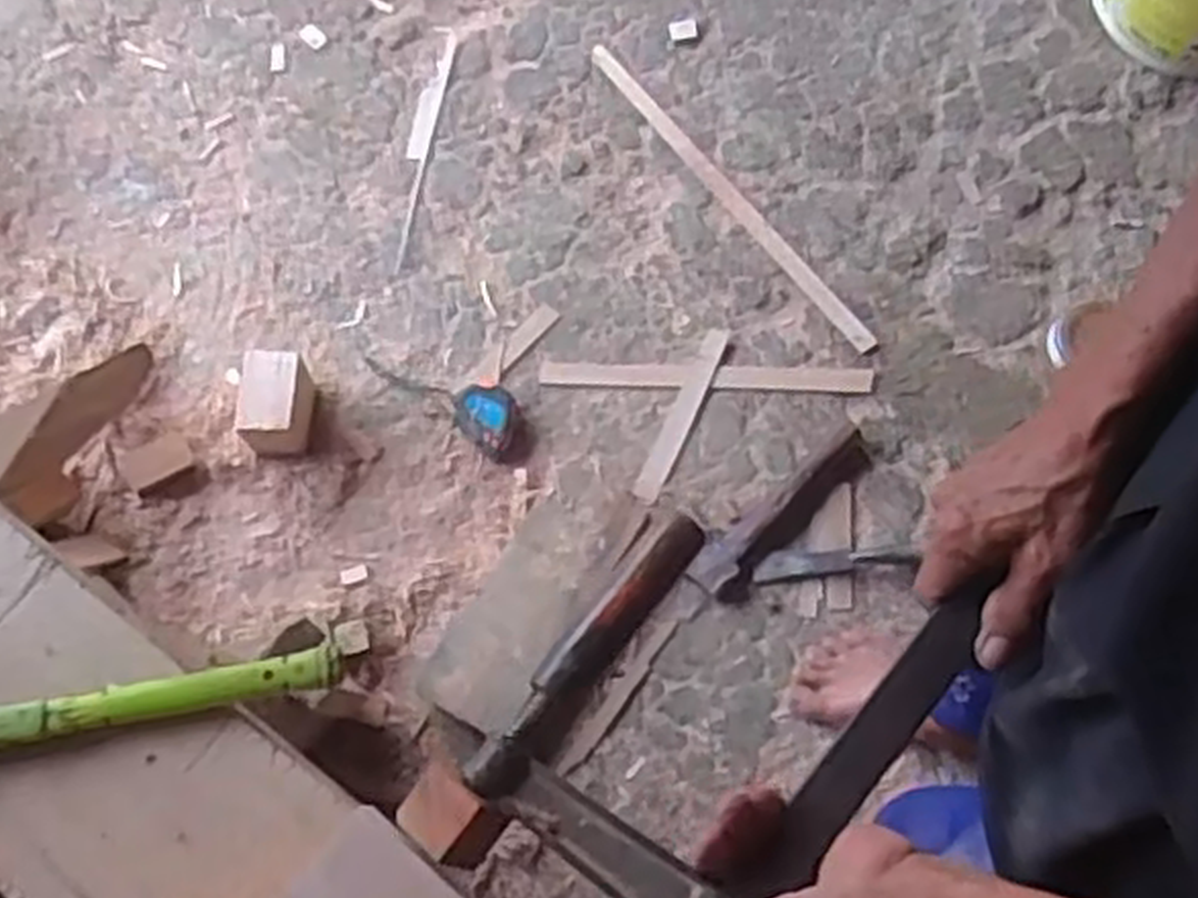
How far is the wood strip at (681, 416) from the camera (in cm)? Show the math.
Edge pixels: (724, 330), (641, 501)
True size ≈ 23.5 cm
Apparent size = √((724 − 641)² + (501 − 330)²) = 190 px
Focal length ≈ 1160 px
Depth = focal length × true size ÷ apparent size = 1160 × 23.5 ÷ 190 = 143.5 cm
